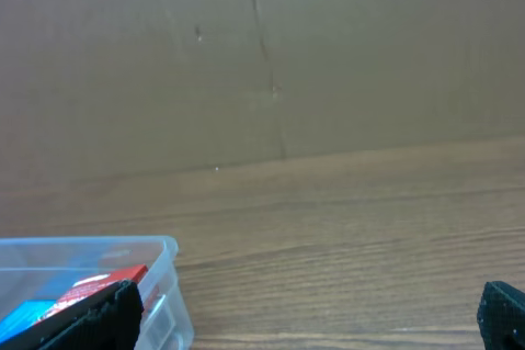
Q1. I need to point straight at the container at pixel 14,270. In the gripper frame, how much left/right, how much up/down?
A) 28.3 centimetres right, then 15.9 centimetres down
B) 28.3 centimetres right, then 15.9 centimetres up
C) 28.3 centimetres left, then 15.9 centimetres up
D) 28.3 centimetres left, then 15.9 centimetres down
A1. D

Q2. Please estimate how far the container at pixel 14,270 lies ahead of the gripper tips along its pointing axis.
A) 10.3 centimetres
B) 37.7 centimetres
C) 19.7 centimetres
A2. C

